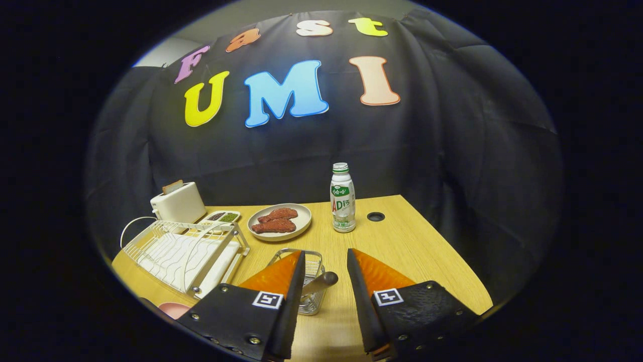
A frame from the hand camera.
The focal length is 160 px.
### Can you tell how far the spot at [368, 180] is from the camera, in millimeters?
It's about 606 mm away.

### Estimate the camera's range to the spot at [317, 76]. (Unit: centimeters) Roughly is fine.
The spot at [317, 76] sits about 49 cm away.

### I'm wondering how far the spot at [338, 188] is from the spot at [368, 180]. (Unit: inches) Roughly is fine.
About 11 in, straight-line.

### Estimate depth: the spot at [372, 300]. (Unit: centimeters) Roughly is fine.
Somewhere near 6 cm.

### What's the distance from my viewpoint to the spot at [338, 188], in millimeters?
The spot at [338, 188] sits about 360 mm away.

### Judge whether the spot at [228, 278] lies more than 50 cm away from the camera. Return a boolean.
false

